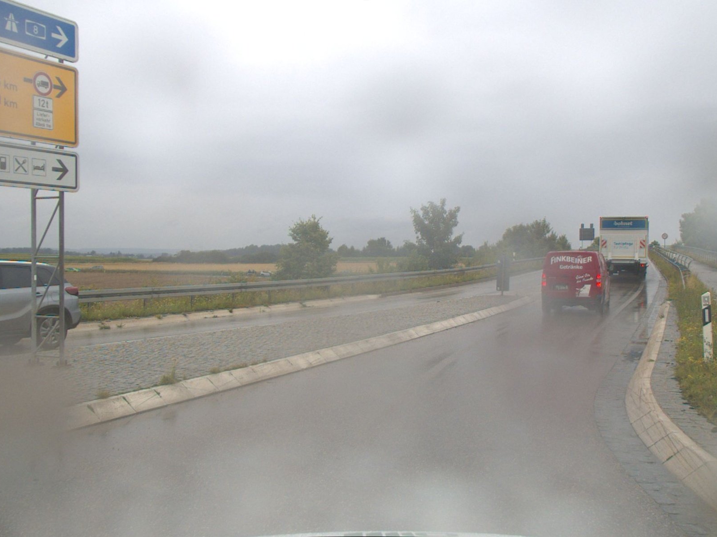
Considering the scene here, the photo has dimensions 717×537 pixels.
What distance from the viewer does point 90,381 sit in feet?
28.9

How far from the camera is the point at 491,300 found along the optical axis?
25045 mm

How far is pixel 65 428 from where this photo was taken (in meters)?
6.77

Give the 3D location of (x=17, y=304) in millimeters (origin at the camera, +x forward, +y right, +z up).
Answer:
(13070, -6140, -629)

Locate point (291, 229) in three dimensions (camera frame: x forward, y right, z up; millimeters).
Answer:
(38007, -3496, 1969)

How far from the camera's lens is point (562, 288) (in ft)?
71.3

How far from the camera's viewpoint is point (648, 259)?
3972 centimetres

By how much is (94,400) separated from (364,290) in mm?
24521

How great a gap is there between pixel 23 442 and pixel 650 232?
156ft

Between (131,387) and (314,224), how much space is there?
29441mm

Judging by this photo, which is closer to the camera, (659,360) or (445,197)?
(659,360)

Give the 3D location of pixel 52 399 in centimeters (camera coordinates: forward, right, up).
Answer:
(738, -311, -127)

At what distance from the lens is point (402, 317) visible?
59.3 ft

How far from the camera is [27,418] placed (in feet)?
21.7

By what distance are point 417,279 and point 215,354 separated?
1024 inches

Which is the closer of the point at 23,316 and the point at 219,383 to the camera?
the point at 219,383

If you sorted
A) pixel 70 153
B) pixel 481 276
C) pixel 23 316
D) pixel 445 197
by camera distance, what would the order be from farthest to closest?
pixel 445 197
pixel 481 276
pixel 23 316
pixel 70 153

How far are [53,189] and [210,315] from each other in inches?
513

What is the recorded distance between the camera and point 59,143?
913 centimetres

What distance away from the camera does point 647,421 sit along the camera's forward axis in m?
7.28

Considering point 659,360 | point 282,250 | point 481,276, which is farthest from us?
point 481,276

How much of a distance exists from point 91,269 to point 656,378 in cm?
755

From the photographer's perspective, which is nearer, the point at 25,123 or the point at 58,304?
the point at 25,123
